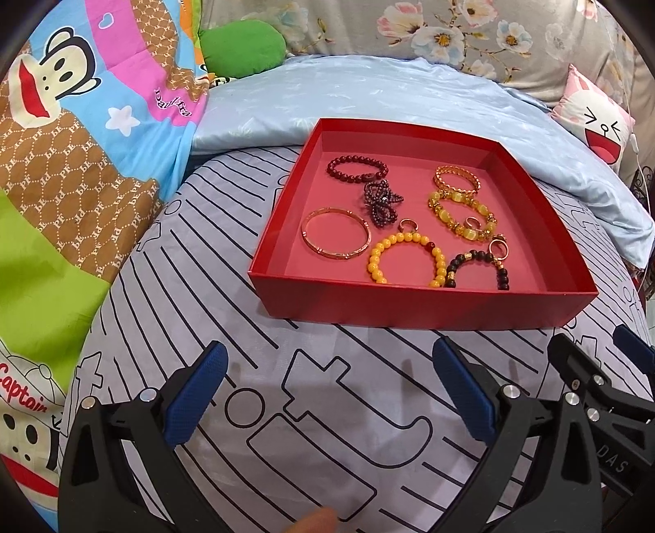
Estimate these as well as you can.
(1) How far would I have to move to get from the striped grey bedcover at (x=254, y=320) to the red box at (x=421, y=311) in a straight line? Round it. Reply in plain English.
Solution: The segment joining the striped grey bedcover at (x=254, y=320) and the red box at (x=421, y=311) has a length of 11cm.
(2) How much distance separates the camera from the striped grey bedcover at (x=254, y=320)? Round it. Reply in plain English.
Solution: Seen from the camera, the striped grey bedcover at (x=254, y=320) lies at a depth of 16cm.
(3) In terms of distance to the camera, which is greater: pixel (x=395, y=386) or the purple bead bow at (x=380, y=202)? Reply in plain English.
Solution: As for pixel (x=395, y=386) and the purple bead bow at (x=380, y=202), the farther away is the purple bead bow at (x=380, y=202).
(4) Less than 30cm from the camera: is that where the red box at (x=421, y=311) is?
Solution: yes
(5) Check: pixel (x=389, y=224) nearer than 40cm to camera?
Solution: yes
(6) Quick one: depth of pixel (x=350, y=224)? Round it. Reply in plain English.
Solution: The distance between the lens and pixel (x=350, y=224) is 22cm.
